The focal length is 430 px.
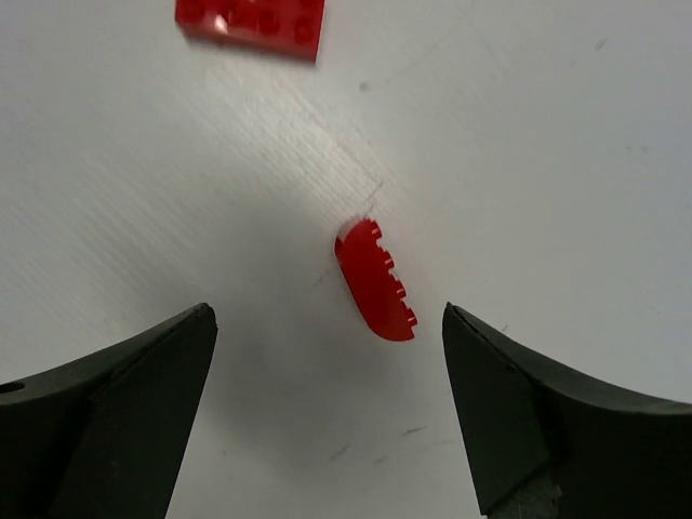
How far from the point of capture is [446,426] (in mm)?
253

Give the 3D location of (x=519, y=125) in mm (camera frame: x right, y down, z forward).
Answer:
(93, -75, 225)

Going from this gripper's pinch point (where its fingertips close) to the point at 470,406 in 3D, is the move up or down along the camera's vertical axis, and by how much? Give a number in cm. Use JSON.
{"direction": "down", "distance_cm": 2.2}

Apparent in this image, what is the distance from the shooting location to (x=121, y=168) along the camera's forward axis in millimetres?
205

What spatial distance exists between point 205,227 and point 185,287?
0.033 meters

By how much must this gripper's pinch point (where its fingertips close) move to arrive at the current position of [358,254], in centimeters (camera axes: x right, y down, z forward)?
(1.2, -2.2, 4.7)

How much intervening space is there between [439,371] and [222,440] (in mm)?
130

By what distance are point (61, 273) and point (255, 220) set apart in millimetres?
100

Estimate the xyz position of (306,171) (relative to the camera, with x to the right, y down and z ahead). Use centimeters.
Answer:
(-2.0, -4.8, 21.6)

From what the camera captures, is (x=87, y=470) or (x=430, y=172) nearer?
(x=87, y=470)

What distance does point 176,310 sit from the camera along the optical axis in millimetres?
221

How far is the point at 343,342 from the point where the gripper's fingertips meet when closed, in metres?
0.090

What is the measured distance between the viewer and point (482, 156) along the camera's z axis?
0.741 feet

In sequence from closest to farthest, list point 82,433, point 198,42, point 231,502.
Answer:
point 82,433, point 198,42, point 231,502

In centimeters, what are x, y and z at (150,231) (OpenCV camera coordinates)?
(-9.8, -1.7, 21.2)

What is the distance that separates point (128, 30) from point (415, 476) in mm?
284

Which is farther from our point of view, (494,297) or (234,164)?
(494,297)

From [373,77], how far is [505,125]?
75 millimetres

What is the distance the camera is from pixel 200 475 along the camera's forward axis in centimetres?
23.9

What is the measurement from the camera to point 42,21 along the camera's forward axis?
0.621ft

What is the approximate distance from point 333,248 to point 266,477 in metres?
0.139

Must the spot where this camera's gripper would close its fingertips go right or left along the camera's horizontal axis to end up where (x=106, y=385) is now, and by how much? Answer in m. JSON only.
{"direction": "left", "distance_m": 0.040}

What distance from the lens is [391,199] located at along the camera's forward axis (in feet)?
0.735

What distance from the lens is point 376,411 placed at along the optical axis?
0.246m

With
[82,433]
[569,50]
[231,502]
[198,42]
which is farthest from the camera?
[231,502]

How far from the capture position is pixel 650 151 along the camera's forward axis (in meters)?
0.238

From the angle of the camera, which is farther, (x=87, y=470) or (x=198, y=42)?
(x=198, y=42)
